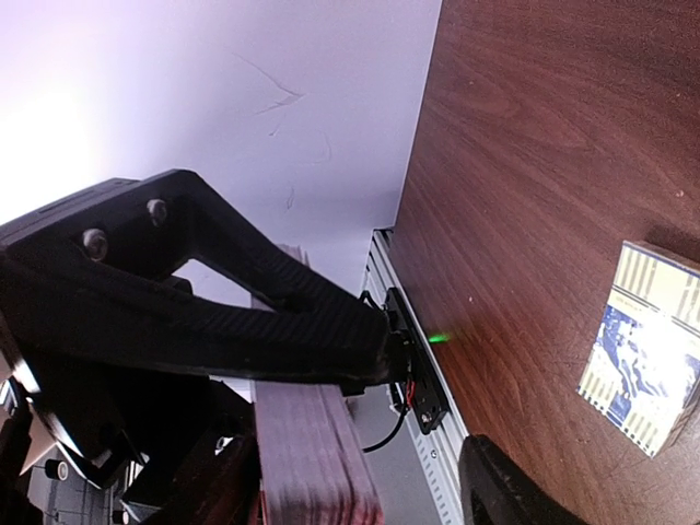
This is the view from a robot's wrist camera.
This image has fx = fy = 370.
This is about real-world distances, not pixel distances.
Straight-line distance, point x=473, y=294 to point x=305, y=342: 11 inches.
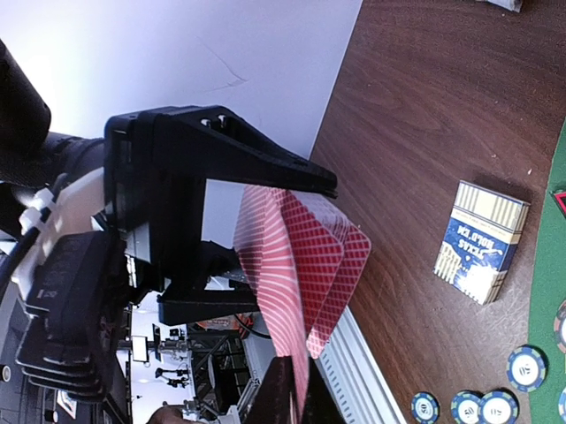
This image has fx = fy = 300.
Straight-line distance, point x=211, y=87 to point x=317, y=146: 9 inches.
